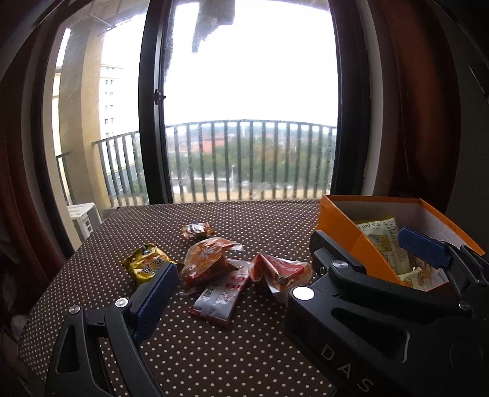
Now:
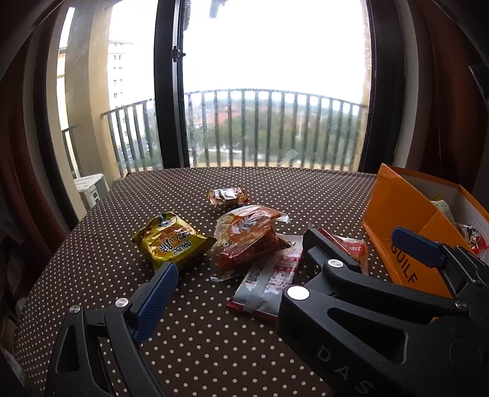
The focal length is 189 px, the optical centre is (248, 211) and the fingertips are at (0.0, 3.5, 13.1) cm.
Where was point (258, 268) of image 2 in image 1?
[214, 285]
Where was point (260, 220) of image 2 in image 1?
[215, 249]
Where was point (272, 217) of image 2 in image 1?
[224, 247]
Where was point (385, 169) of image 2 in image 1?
[324, 200]
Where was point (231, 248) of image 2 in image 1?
[194, 271]
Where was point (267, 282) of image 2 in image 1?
[219, 295]
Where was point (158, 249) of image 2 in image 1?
[141, 271]
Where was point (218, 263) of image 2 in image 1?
[185, 282]
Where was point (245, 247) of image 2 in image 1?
[203, 270]
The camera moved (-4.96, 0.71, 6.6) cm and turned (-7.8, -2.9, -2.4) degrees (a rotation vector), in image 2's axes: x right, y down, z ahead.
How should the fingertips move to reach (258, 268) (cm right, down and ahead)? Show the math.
In image 1: (214, 285)
Lens distortion: too large to triangulate
Depth ≈ 19.4 cm
Right of the camera ≈ 1.1 cm
Down from the camera ≈ 6.1 cm
From the fingertips = (right, down, depth) - fingertips = (1.1, 6.1, 19.4) - (0.0, 3.5, 13.1) = (1.1, 2.6, 6.3) cm
Is that point where the fingertips would close? no
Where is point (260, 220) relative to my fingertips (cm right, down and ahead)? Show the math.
In image 1: (215, 249)
Lens distortion: small
Without the rotation = (215, 249) rotated by (7.8, 2.9, 2.4) degrees = (224, 221)
Disparity in x = 224 - 260 = -36 px
Pixels from centre = 224 - 248 = -24 px
Depth = (focal length × move right - pixels from centre × move ahead) / disparity = (189 × (-4.96) - (-24) × 6.6) / (-36) = (-937.44 - (-158.4)) / (-36) = -779.04 / (-36) = 21.6 cm
Right of the camera = (x - centre x) × depth / focal length = (260 - 248) × 21.6 / 189 = 1.4 cm
Down from the camera = (y - centre y) × depth / focal length = (220 - 211) × 21.6 / 189 = 1.0 cm
From the fingertips = (right, down, depth) - fingertips = (1.4, 1.0, 21.6) - (0.0, 3.5, 13.1) = (1.4, -2.5, 8.5) cm
Is that point where the fingertips would close? no
